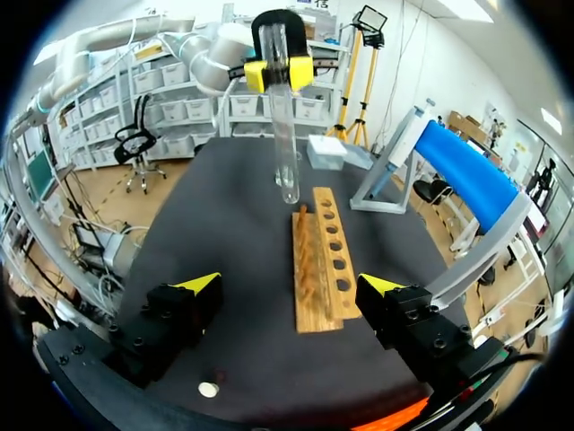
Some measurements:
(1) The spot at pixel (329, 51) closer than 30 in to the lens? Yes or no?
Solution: no
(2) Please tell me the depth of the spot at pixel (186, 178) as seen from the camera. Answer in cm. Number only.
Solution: 48.6
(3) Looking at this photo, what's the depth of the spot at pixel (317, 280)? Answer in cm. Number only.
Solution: 28.9
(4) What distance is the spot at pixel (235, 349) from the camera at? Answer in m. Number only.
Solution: 0.203
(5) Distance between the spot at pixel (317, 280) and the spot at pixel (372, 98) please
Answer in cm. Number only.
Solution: 249.2
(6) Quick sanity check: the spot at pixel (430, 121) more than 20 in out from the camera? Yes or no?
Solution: no
